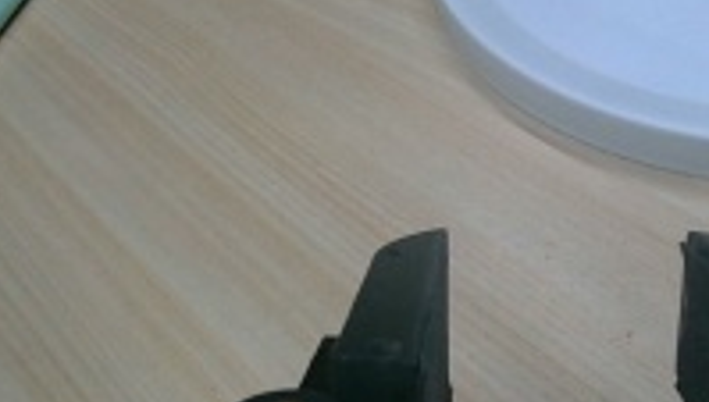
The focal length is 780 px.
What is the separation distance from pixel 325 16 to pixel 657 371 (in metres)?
0.148

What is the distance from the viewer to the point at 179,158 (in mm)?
216

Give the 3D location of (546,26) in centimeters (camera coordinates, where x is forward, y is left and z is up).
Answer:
(19.6, -4.9, 4.5)

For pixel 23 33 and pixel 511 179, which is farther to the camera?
pixel 23 33

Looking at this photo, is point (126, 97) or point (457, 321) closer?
point (457, 321)

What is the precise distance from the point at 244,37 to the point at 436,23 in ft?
0.192

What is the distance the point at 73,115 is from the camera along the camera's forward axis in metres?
0.240

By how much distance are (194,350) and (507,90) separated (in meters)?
0.096

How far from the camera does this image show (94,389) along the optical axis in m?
0.176

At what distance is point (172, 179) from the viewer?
8.35 inches

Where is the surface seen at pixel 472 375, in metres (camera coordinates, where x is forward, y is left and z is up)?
(0.151, -0.023, -0.035)

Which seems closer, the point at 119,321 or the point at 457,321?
the point at 457,321

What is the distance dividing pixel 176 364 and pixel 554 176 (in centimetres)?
9.4

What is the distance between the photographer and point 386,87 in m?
0.213

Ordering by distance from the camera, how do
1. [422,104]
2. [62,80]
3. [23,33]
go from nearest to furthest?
[422,104] < [62,80] < [23,33]

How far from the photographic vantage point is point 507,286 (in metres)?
0.162

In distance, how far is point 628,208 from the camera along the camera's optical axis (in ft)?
0.544

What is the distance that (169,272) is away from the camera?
19.1 centimetres

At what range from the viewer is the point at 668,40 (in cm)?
18.1

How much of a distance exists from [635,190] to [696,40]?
43 mm

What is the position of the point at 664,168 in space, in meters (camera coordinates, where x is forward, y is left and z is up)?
(0.169, -0.071, 0.008)

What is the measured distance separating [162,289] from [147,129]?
2.23 inches

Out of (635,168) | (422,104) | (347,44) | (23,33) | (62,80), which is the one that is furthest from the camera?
(23,33)
